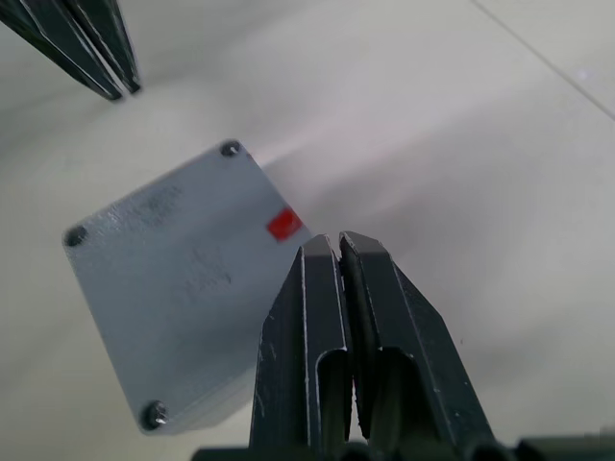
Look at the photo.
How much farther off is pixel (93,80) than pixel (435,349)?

1.7 inches

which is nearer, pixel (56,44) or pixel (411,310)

pixel (411,310)

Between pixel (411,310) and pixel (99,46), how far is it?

4.2 inches

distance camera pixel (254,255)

4.9 inches

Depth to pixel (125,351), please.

4.4 inches

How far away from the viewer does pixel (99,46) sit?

4.1 inches

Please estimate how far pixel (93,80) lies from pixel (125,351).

3.1 inches

